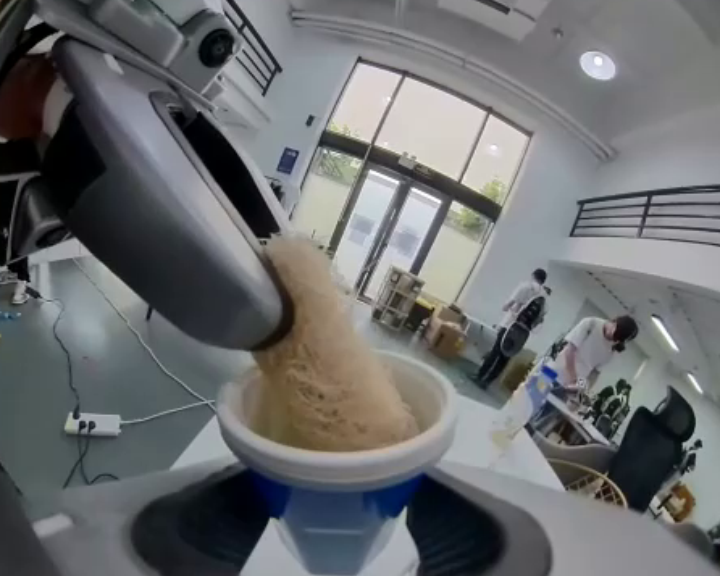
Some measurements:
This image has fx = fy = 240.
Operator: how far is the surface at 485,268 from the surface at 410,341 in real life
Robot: 1.83 m
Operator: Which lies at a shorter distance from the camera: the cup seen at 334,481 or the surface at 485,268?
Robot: the cup seen at 334,481
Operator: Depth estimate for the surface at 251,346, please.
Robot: 0.06 m
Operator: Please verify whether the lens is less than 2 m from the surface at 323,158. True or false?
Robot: false
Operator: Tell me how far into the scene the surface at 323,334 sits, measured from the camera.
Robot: 0.06 m
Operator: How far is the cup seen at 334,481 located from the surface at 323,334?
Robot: 0.04 m
